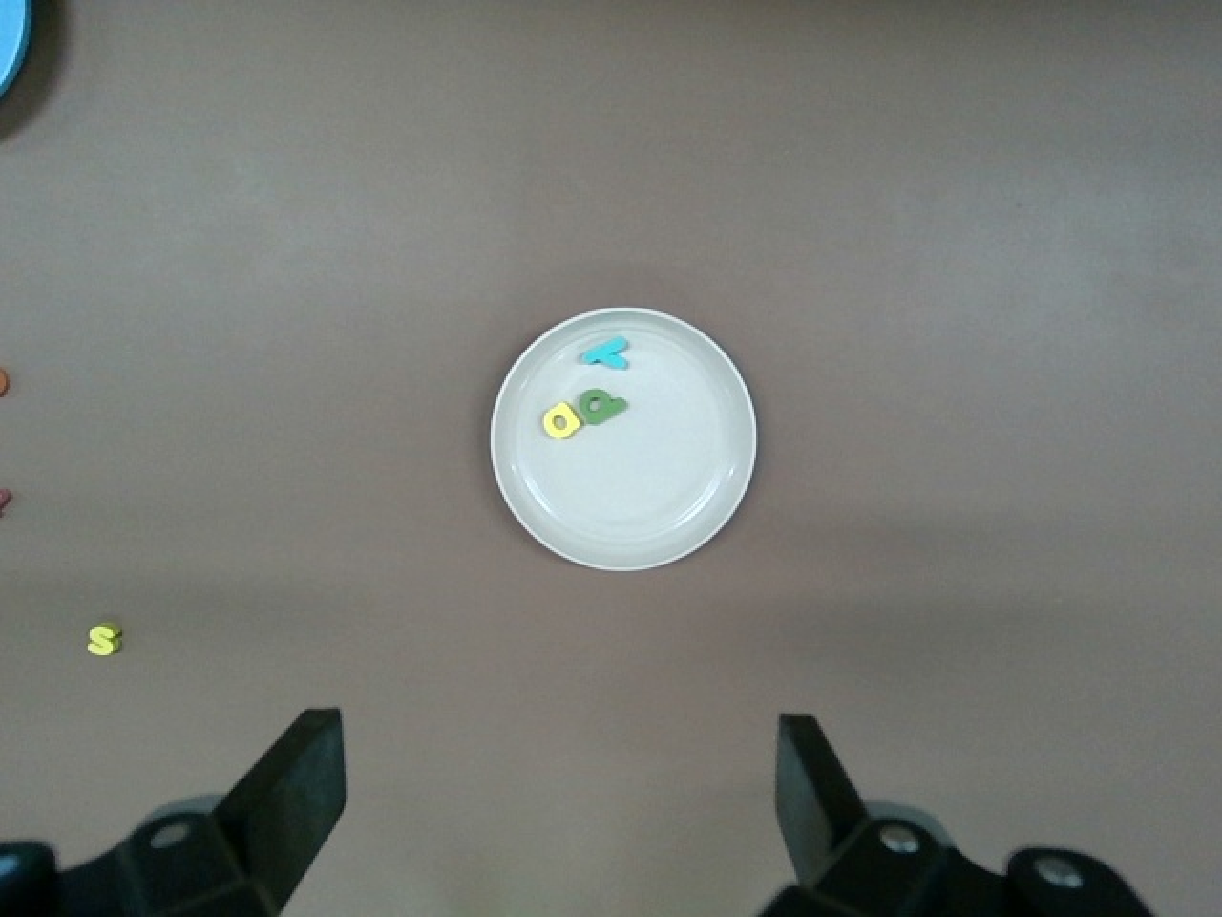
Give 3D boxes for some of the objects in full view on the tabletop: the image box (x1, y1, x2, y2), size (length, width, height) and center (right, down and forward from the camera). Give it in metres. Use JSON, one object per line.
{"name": "white plate", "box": [491, 308, 756, 571], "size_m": [0.195, 0.195, 0.018], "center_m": [0.009, -0.013, 0.569]}

